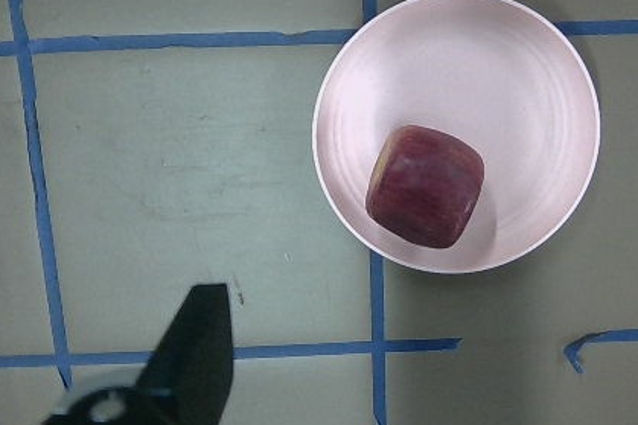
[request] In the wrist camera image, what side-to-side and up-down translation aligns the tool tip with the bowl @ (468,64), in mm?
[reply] right 34 / up 10
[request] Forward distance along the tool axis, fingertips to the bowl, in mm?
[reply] 351
